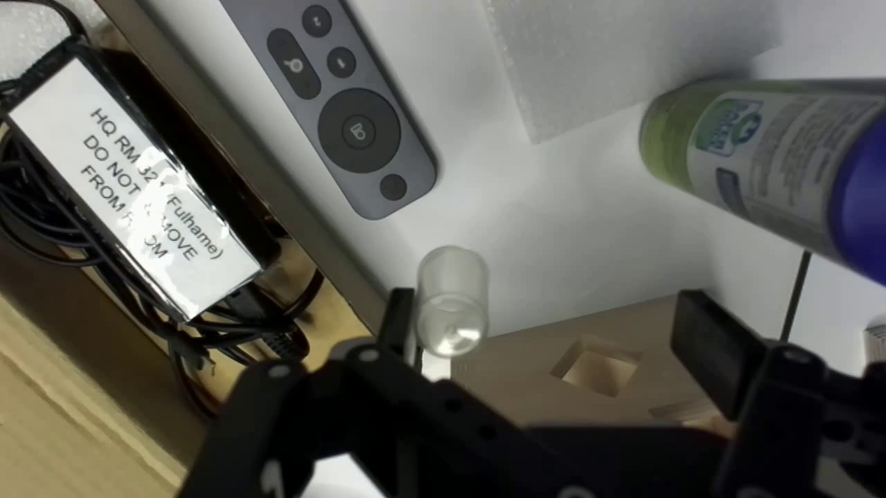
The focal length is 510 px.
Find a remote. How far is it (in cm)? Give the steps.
Position in the image: (302, 35)
Endpoints: (293, 115), (378, 61)
Span in pixels = √((378 - 293)² + (115 - 61)²) = 101 px
True span ≈ 4.7 cm
Distance from the camera = focal length × true span / span in pixels = 510 × 4.7 / 101 = 23.7 cm
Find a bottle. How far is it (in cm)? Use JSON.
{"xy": [767, 146], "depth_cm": 14.9}
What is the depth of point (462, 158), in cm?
24.7
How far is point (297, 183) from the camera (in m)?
0.250
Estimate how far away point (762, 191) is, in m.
0.151
